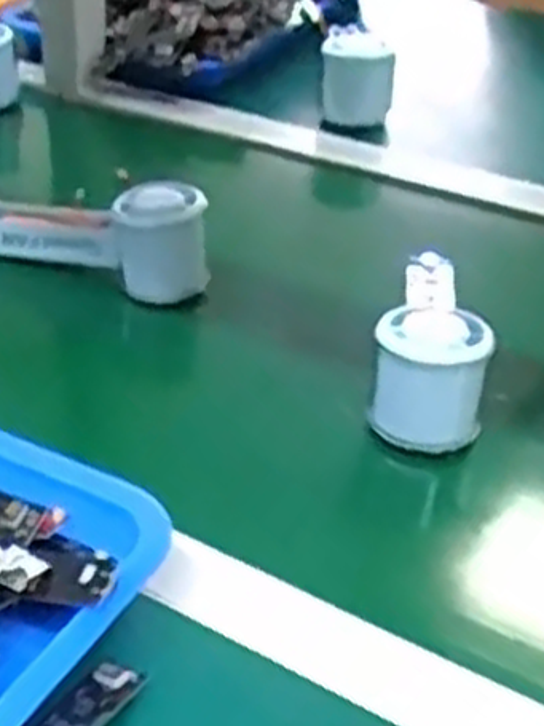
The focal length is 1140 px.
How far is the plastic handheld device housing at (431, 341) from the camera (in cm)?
58.7
